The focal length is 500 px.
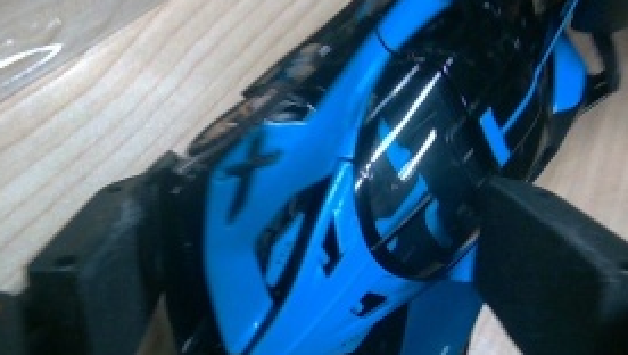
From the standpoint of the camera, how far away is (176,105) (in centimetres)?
13.8

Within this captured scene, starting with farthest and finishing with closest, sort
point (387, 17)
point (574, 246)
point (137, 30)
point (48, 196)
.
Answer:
1. point (137, 30)
2. point (48, 196)
3. point (387, 17)
4. point (574, 246)

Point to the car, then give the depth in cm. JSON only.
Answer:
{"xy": [362, 203], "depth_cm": 8.3}

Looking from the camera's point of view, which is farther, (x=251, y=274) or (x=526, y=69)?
(x=526, y=69)

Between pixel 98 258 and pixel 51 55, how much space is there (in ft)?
0.311

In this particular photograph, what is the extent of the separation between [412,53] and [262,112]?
30 mm

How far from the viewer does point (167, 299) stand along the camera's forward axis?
8.6 centimetres

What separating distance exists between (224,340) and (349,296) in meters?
0.022

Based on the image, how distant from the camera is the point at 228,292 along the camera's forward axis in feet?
0.257

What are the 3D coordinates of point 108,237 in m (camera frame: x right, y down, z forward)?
(-0.030, 0.009, 0.069)

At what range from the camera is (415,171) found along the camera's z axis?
8.8 centimetres

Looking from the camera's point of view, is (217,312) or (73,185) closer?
(217,312)

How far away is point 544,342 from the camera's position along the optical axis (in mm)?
76

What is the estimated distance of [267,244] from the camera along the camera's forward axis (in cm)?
7.9

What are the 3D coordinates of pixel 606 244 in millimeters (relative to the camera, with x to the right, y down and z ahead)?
(40, 9, 71)

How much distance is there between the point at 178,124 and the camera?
0.444 ft

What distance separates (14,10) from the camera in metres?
0.139

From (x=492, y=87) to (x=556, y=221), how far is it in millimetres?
35
